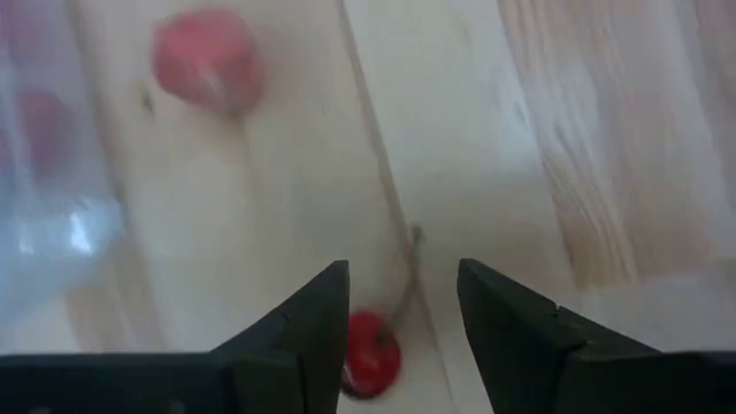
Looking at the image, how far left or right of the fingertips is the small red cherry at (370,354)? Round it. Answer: 1 centimetre to the left, roughly.
